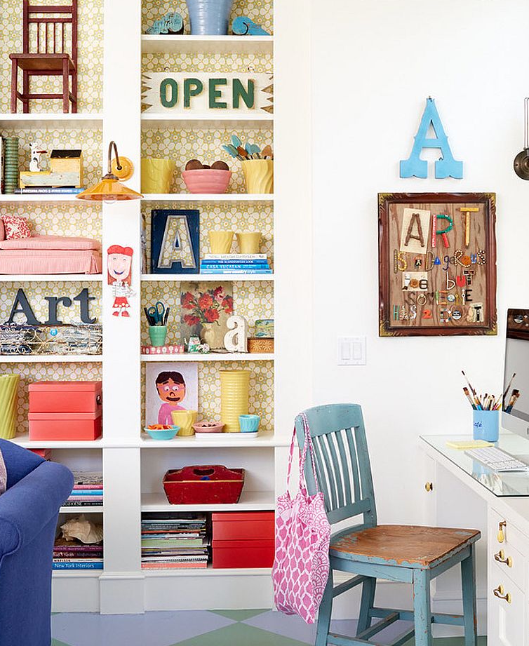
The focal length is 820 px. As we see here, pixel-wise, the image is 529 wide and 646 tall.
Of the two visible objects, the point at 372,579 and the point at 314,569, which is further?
the point at 372,579

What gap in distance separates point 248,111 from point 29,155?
1.00m

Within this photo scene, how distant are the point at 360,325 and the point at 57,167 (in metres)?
1.46

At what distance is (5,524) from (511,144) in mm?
2440

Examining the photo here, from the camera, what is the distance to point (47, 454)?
3.51 m

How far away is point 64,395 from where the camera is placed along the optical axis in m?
3.42

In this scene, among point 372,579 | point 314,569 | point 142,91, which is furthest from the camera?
point 142,91

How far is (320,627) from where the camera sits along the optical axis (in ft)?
8.98

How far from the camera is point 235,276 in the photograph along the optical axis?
3482 millimetres

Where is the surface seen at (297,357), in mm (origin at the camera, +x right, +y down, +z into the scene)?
(141, 145, 3448)

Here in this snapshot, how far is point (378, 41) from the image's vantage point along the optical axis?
3.31 metres

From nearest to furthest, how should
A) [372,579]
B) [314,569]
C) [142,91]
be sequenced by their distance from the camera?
[314,569] < [372,579] < [142,91]

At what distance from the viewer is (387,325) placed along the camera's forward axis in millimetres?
3275

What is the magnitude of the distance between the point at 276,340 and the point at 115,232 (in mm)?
816

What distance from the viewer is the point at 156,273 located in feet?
11.9

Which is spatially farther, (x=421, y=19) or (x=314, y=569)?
(x=421, y=19)

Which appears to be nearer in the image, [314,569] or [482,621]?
[314,569]

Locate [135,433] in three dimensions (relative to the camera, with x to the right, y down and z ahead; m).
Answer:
(-0.54, 0.47, 3.44)

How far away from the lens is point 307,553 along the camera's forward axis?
260 cm

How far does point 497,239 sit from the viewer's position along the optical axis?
3301 mm

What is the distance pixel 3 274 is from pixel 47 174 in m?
0.47

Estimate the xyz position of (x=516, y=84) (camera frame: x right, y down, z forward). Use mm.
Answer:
(1027, -974, 3327)

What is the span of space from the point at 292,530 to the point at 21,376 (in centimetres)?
163
